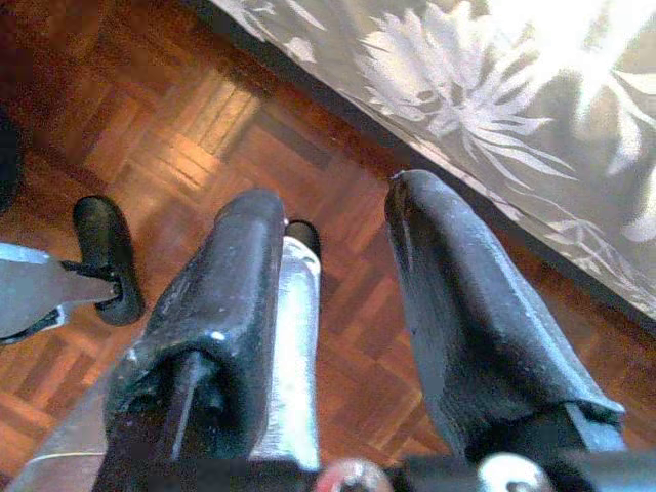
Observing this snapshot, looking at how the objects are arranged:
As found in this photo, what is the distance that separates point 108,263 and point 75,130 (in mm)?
208

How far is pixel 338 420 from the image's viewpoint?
0.709 meters

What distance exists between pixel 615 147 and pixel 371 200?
0.393 metres

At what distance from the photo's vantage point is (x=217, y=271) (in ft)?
0.207

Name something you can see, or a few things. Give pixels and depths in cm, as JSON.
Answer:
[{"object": "bed", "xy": [482, 92], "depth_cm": 30.4}]

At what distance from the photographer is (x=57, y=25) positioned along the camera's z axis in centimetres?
59.7

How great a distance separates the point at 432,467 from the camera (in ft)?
0.170

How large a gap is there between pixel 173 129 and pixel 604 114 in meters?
0.553

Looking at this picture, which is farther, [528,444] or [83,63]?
[83,63]

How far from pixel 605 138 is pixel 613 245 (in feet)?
0.633

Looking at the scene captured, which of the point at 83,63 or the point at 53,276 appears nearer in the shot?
the point at 53,276

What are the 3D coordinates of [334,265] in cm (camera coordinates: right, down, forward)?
(2.0, 4.0, 66.9)

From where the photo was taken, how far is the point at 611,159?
0.292m

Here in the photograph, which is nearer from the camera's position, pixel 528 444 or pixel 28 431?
pixel 528 444

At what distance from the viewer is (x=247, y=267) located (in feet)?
0.211

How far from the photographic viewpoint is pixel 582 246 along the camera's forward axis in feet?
1.538

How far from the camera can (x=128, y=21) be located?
23.62 inches

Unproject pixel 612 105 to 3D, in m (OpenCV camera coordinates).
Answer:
(0.183, -0.086, 0.255)
